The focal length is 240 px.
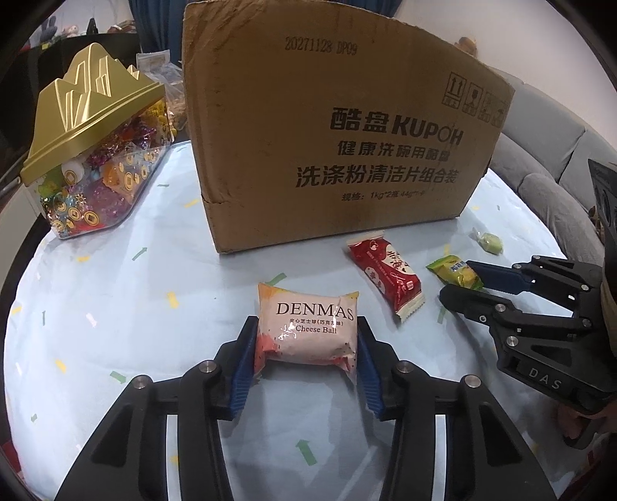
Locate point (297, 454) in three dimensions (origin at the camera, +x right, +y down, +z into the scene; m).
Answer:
(-0.004, 0.090, 0.084)

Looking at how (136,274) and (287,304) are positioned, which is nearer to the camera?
(287,304)

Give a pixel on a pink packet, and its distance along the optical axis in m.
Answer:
(309, 328), 0.097 m

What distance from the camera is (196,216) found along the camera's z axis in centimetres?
17.9

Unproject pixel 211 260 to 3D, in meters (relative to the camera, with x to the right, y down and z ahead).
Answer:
(-0.064, -0.001, 0.153)

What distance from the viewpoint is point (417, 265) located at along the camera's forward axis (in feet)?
0.538

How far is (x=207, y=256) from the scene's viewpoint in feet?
0.506

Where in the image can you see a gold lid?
[90, 122]

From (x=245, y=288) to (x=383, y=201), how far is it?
110 millimetres

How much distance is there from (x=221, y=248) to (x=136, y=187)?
0.143 metres

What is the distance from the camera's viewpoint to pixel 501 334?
8.9 cm

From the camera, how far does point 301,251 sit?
16.3 centimetres

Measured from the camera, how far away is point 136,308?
12.3 cm

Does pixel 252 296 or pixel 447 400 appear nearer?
pixel 447 400

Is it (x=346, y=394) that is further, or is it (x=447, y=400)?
(x=346, y=394)

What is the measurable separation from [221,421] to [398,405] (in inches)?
3.24

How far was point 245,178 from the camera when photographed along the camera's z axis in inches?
4.47

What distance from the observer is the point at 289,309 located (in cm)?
10.3

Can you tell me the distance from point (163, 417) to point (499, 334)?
6.23 inches
